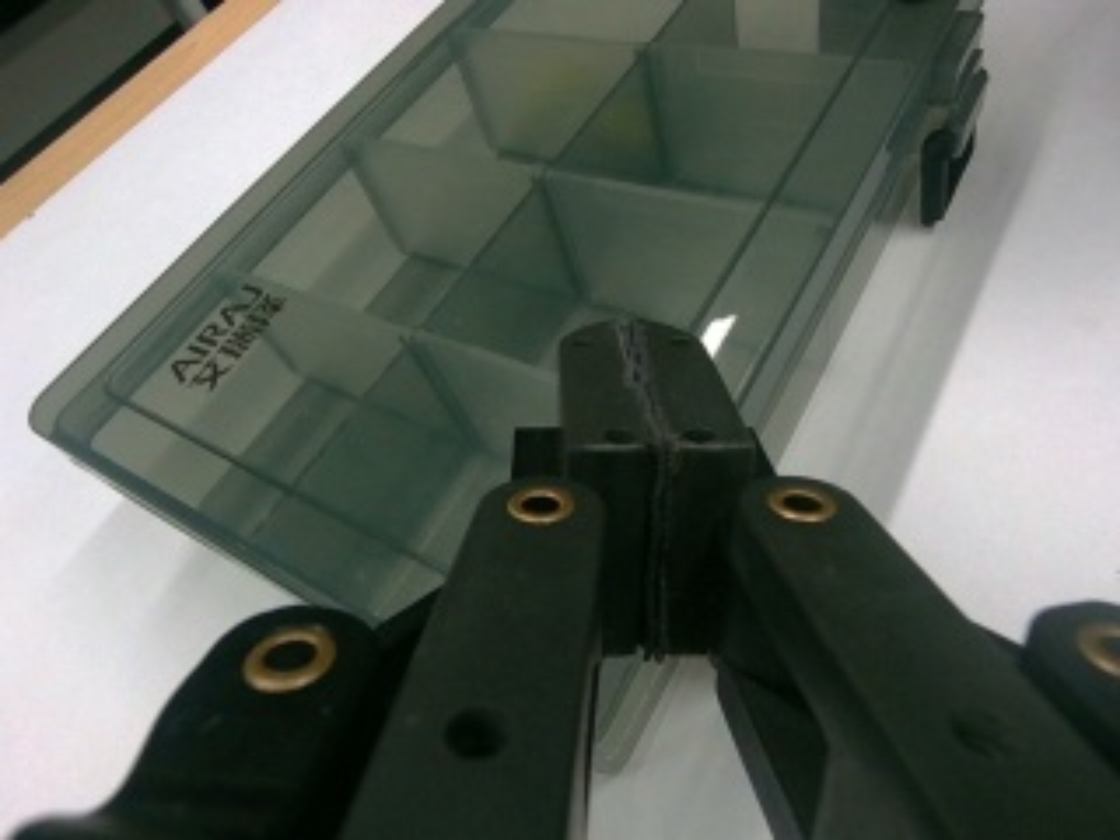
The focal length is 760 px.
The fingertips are 4.8cm off the tabletop.
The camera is 14.0cm above the tabletop.
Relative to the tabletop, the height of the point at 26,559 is 0.0cm.
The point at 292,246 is 3.2cm above the tabletop.
